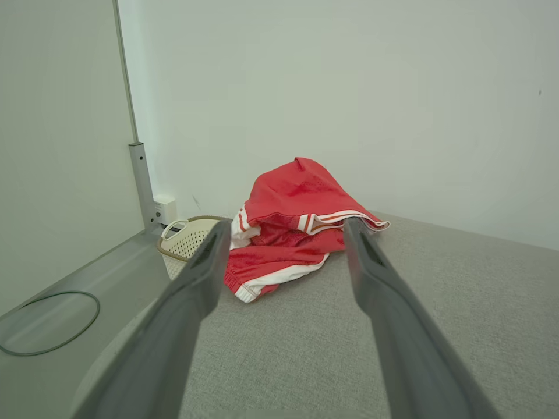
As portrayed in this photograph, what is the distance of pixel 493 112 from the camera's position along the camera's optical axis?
1.686 feet

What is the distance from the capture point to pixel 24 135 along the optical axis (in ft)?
1.954

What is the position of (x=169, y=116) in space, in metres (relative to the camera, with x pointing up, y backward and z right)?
(0.284, -0.849, -0.335)

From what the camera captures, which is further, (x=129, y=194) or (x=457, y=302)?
(x=129, y=194)

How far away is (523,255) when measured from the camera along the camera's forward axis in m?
0.372

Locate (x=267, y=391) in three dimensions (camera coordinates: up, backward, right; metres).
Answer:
(-0.145, -0.227, -0.010)

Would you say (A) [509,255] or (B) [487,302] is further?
(A) [509,255]

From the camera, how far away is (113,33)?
0.721m

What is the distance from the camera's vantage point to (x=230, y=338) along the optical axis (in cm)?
27.0

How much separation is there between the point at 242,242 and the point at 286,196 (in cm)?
8.6

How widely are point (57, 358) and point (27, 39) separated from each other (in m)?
0.686

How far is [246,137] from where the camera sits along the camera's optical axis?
761 mm

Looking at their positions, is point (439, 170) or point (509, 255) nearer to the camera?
point (509, 255)

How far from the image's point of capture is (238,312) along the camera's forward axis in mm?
296

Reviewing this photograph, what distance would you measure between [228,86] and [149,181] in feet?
1.349

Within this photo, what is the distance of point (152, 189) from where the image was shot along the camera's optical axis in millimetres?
979

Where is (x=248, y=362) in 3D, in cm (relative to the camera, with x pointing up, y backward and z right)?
(-13.3, -24.9, -2.7)

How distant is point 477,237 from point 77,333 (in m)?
0.857

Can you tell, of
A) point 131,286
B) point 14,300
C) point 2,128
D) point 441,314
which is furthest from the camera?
point 131,286

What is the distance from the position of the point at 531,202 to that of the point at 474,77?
0.879 ft

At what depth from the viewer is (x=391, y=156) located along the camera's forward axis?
620 mm

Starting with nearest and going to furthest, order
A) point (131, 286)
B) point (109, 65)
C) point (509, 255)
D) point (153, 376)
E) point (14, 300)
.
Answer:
point (153, 376) < point (509, 255) < point (14, 300) < point (109, 65) < point (131, 286)

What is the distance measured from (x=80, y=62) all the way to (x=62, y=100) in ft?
0.349
